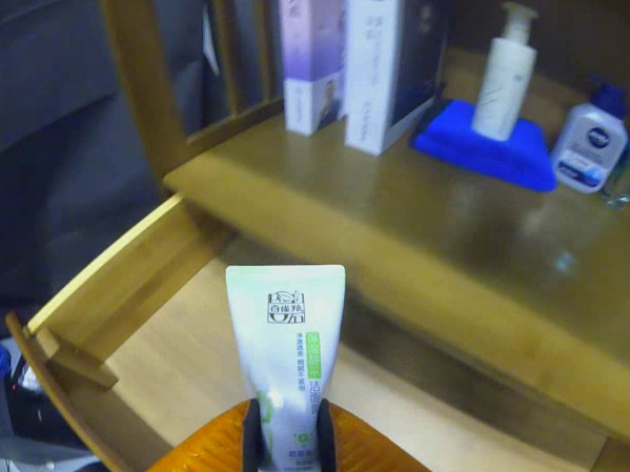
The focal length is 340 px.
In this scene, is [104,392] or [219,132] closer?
[104,392]

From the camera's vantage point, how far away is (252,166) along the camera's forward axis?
290 mm

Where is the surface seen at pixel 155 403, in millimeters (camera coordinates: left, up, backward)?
(139, -164, -243)

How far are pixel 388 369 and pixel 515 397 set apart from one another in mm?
128

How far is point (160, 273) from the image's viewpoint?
0.294 m

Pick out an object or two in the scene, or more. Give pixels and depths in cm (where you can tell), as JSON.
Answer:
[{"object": "pulled-open wooden drawer", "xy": [120, 289], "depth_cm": 25.7}, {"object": "blue cloth", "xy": [487, 149], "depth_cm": 27.8}, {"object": "small white-and-blue bottle", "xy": [588, 147]}, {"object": "white pump bottle", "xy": [504, 78], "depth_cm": 25.9}]

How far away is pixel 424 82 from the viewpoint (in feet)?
0.983

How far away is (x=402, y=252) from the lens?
0.714 ft

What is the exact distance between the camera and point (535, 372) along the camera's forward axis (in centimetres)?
15.1

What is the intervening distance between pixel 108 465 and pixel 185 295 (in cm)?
21.7

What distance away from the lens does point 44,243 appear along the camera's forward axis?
71.4cm

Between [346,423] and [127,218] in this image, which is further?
[127,218]

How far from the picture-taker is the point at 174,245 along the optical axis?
29.6 cm

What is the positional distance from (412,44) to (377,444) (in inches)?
12.05

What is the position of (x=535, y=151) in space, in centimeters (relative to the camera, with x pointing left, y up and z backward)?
(-21.7, 10.1, -28.1)

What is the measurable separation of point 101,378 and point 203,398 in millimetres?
99

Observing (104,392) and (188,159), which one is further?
(188,159)

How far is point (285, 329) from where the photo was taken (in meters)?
0.128
